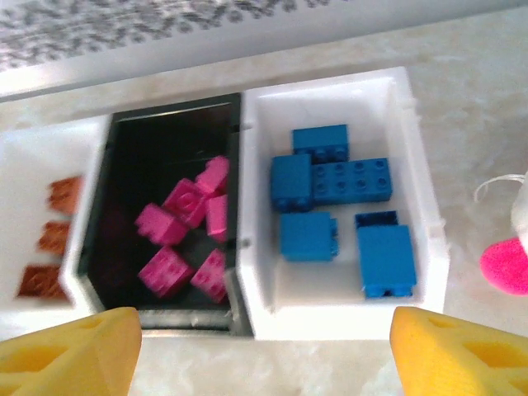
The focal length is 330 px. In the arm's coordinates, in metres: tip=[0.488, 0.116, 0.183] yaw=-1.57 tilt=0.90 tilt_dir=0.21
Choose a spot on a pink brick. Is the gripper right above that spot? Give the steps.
Pink brick: at (166, 274)
Going straight down, the gripper lands at: (317, 338)
Offset right in the picture ≈ -0.123 m
Offset up in the picture ≈ 0.051 m
Picture right, in the arm's axes = (cos(yaw), sin(yaw)) = (cos(-1.57), sin(-1.57)) = (0.001, -1.000)
Picture up, in the arm's axes = (-sin(yaw), cos(yaw)) = (1.000, 0.001)
Move = offset right · picture right + offset up · picture up = -0.123 · (0.001, -1.000) + 0.051 · (1.000, 0.001) = (0.051, 0.123) m
Goal = tip + move = (0.488, 0.116) + (0.051, 0.123) = (0.539, 0.239) m
Distance to move = √(0.051² + 0.123²) = 0.133 m
Lined up (within 0.02 m)? 0.133 ≥ 0.02, so no
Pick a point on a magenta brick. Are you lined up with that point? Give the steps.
Magenta brick: at (186, 201)
Going straight down, the gripper lands at: (317, 338)
Offset right in the picture ≈ -0.111 m
Offset up in the picture ≈ 0.116 m
Picture right, in the arm's axes = (cos(yaw), sin(yaw)) = (cos(-1.57), sin(-1.57)) = (0.001, -1.000)
Picture up, in the arm's axes = (-sin(yaw), cos(yaw)) = (1.000, 0.001)
Move = offset right · picture right + offset up · picture up = -0.111 · (0.001, -1.000) + 0.116 · (1.000, 0.001) = (0.116, 0.111) m
Goal = tip + move = (0.488, 0.116) + (0.116, 0.111) = (0.604, 0.227) m
Distance to move = √(0.116² + 0.111²) = 0.161 m
Lined up (within 0.02 m)? 0.161 ≥ 0.02, so no
